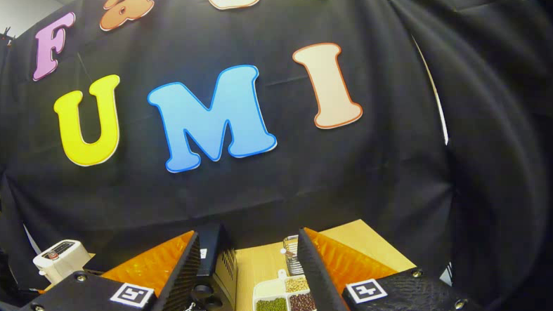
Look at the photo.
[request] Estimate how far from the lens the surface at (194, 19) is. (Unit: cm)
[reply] Approximately 58 cm.
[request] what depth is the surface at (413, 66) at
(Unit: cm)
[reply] Close to 64 cm.
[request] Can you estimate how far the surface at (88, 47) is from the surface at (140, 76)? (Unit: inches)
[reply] 12 in or so.
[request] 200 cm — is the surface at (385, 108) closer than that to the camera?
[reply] Yes
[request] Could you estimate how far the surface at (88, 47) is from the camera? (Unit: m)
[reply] Close to 0.50 m.
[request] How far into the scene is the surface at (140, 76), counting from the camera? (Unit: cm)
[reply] The surface at (140, 76) sits about 57 cm away.
